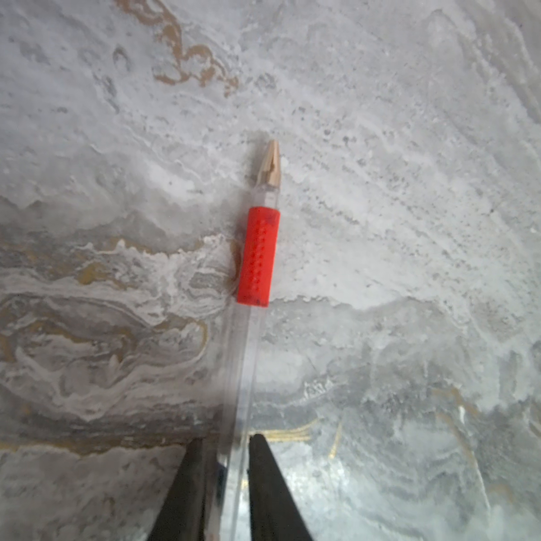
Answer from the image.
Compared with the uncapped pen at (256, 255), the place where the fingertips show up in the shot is lower.
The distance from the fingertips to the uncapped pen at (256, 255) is 6 cm.
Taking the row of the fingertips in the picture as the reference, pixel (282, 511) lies below it.
